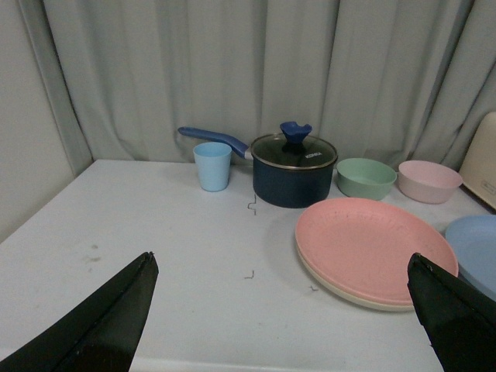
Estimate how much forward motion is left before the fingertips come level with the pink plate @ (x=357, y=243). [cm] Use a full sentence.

Only counting the approach direction, the pink plate @ (x=357, y=243) is forward of the fingertip plane by 30.2 cm.

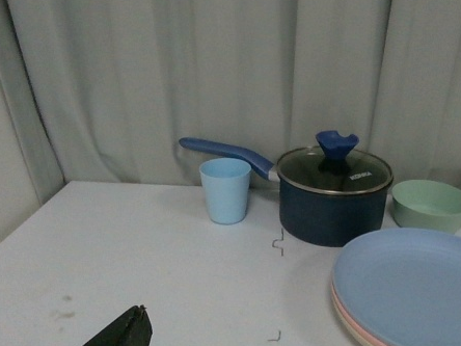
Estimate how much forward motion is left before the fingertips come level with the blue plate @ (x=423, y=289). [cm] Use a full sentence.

Only counting the approach direction, the blue plate @ (x=423, y=289) is forward of the fingertip plane by 30.6 cm.

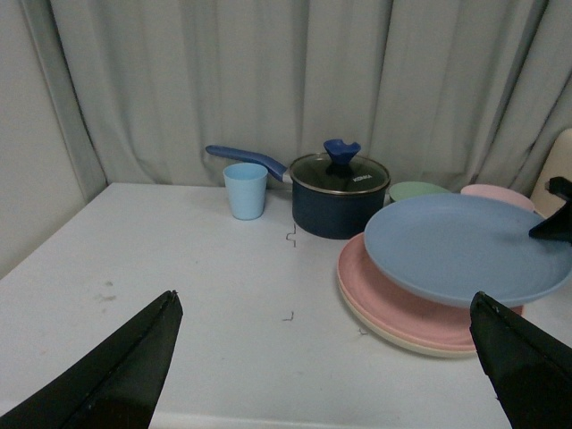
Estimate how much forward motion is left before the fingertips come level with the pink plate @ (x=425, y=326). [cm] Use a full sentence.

Only counting the approach direction, the pink plate @ (x=425, y=326) is forward of the fingertip plane by 21.8 cm.

